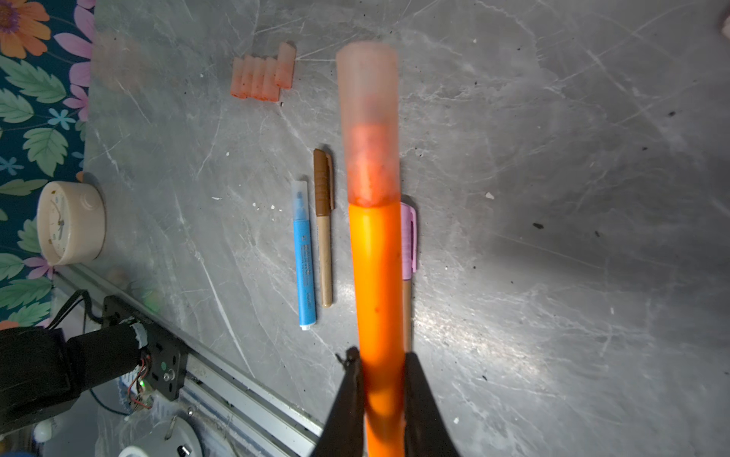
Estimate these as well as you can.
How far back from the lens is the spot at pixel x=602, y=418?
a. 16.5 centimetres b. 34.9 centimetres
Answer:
a. 16.5 centimetres
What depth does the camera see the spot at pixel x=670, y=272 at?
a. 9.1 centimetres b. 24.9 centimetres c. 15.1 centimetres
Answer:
c. 15.1 centimetres
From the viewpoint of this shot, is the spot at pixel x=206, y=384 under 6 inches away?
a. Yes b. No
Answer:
b. No
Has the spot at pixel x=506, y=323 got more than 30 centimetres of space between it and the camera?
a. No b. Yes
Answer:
a. No
